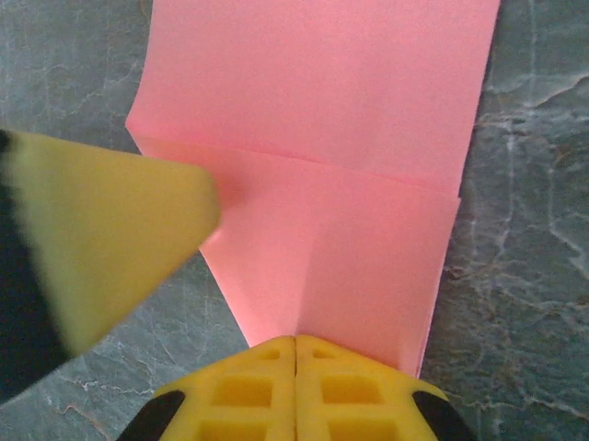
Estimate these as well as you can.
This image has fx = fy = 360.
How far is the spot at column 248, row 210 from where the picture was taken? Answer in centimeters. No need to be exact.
10 cm from the camera.
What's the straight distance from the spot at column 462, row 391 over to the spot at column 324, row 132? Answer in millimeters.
Roughly 63 mm.
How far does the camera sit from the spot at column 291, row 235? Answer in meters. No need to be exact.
Roughly 0.09 m from the viewpoint.
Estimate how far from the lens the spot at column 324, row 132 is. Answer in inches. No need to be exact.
Close to 3 in.
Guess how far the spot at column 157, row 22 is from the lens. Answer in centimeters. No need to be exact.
The spot at column 157, row 22 sits about 11 cm away.
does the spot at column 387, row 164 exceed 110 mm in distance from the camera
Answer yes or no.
no
